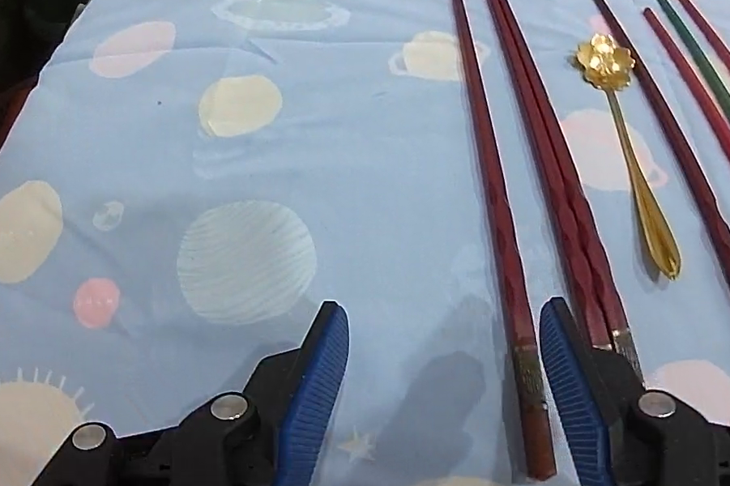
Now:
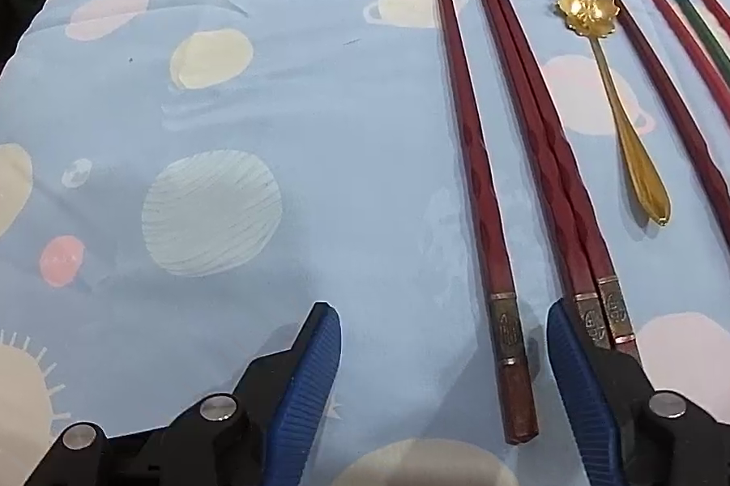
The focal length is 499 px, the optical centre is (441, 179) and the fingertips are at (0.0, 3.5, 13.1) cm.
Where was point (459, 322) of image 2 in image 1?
[483, 369]
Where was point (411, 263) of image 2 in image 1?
[438, 314]
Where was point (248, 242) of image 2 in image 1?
[284, 293]
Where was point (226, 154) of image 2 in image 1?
[259, 204]
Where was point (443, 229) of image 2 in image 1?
[469, 282]
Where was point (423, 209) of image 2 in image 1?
[450, 263]
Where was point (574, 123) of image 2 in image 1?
[591, 180]
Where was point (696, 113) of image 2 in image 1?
[705, 165]
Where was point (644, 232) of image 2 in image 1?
[655, 285]
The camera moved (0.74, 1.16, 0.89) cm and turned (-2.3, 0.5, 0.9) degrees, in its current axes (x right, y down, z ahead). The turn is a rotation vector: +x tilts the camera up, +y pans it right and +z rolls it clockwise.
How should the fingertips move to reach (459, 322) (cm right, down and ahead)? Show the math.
Same point in image 1: (483, 369)
Lens distortion: too large to triangulate
Depth by eye ≈ 13.1 cm
Right of the camera = (x - centre x) * depth / focal length = (459 - 441) * 13.1 / 499 = 0.5 cm
Down from the camera = (y - centre y) * depth / focal length = (322 - 179) * 13.1 / 499 = 3.8 cm
Offset = (right, down, depth) - fingertips = (0.5, 3.8, 13.1) - (0.0, 3.5, 13.1) = (0.5, 0.3, 0.0) cm
Between the fingers? yes
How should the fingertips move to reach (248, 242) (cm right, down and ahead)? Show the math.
Same point in image 1: (284, 293)
Lens distortion: too large to triangulate
Depth by eye ≈ 13.9 cm
Right of the camera ≈ -5.7 cm
Down from the camera ≈ 1.9 cm
Offset = (right, down, depth) - fingertips = (-5.7, 1.9, 13.9) - (0.0, 3.5, 13.1) = (-5.7, -1.6, 0.8) cm
Between the fingers? no
